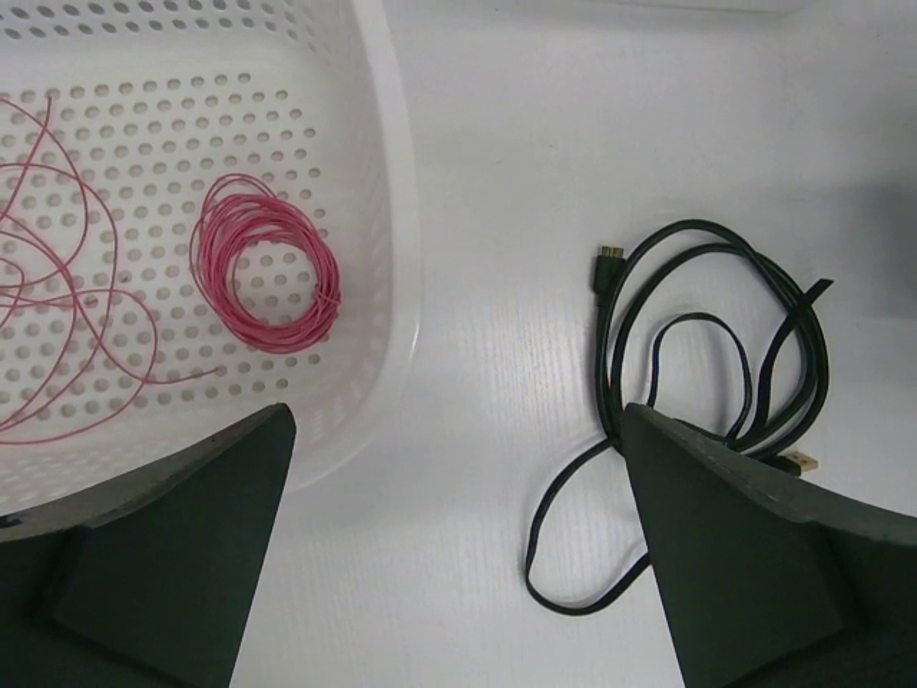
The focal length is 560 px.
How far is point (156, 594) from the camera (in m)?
0.085
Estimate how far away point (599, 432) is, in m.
0.306
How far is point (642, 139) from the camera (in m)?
0.310
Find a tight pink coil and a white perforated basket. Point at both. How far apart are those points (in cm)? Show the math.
Tight pink coil: pixel (244, 218), depth ≈ 28.1 cm
White perforated basket: pixel (179, 93), depth ≈ 28.7 cm
Difference across the image ≈ 7.5 cm
Depth difference = 28.7 − 28.1 = 0.6 cm
Total distance = √(difference across the image² + depth difference²) = √(7.5² + 0.6²) = 7.5 cm
